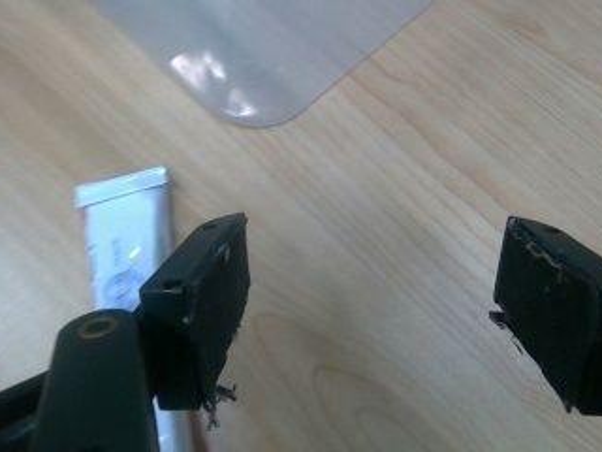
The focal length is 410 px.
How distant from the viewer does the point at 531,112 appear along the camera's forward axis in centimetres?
20.5

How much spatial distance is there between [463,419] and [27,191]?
189 millimetres

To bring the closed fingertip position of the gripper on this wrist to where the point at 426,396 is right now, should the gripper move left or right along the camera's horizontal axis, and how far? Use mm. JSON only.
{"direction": "right", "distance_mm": 31}

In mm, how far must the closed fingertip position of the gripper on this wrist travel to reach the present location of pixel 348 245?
59

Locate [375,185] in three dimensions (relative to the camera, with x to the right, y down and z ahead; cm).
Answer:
(3.3, -1.8, 18.0)

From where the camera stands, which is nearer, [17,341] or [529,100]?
[17,341]

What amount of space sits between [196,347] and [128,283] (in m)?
0.084

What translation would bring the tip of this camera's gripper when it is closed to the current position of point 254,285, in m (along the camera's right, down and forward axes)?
(-0.035, 0.014, 0.049)

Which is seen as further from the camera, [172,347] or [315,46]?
[315,46]

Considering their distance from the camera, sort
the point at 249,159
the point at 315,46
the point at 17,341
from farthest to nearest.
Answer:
the point at 315,46, the point at 249,159, the point at 17,341

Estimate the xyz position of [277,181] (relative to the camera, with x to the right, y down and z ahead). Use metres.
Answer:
(-0.010, -0.019, 0.175)

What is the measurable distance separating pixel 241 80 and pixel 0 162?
0.101 meters

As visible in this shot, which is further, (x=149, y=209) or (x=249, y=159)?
(x=249, y=159)

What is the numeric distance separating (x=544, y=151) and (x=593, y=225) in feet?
0.141

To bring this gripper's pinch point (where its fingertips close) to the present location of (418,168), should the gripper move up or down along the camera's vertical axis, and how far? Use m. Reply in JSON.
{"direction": "up", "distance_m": 0.035}

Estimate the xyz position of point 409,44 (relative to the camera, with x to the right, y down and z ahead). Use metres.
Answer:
(0.057, -0.095, 0.208)

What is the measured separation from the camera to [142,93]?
0.595 ft

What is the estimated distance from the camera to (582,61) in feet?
0.726

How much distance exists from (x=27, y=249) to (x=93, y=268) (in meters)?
0.029

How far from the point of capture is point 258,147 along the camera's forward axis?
7.07 inches

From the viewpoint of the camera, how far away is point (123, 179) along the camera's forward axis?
158 millimetres

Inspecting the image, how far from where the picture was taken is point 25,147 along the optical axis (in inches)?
6.61

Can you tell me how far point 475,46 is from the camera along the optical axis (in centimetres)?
21.4

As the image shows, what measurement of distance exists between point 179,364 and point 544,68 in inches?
9.43

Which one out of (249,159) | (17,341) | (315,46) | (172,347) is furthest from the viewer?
(315,46)

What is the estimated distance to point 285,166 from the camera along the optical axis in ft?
0.585

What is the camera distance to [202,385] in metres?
0.072
